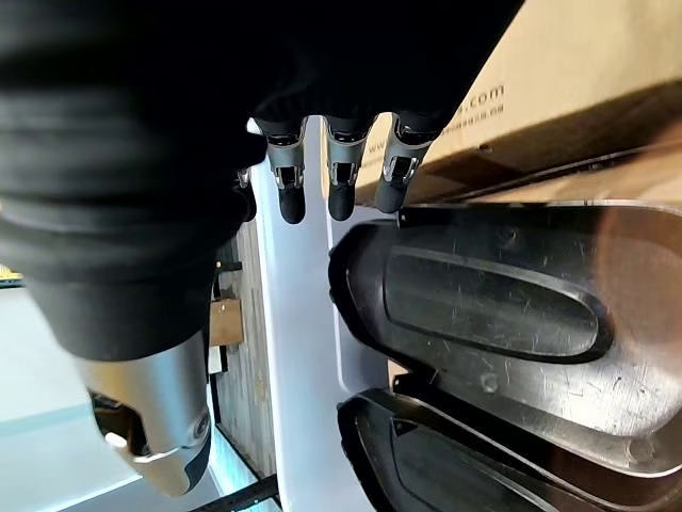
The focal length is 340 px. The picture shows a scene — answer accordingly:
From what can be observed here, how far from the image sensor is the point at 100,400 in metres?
0.068

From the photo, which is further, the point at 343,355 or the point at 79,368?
the point at 343,355

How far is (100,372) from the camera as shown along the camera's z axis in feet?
0.208

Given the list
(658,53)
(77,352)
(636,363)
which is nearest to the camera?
(77,352)

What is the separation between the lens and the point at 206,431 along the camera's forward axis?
86 mm

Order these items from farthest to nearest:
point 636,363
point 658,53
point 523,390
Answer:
point 523,390 > point 636,363 > point 658,53

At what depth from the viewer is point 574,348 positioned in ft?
0.663

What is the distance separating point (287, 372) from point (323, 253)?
0.145m

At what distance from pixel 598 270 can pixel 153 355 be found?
22.1 cm

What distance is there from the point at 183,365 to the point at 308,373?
1.126 feet

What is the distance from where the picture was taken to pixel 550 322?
211mm

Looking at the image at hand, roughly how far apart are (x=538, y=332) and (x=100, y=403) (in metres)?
0.237

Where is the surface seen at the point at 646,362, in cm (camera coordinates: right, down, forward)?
(16.9, 4.7, 17.6)

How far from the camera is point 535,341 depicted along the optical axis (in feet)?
0.725

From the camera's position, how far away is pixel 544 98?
0.596 feet

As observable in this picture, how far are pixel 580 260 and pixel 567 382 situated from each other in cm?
7.8

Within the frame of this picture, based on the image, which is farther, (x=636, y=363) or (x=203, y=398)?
(x=636, y=363)

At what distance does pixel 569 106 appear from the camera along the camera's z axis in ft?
0.566

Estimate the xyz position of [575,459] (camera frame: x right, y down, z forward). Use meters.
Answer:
(0.160, 0.119, 0.214)

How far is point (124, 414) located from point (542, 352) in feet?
0.775

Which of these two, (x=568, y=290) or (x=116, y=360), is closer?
(x=116, y=360)

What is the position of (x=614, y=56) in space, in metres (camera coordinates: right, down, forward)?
(0.135, -0.101, 0.155)

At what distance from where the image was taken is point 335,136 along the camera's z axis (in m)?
0.131
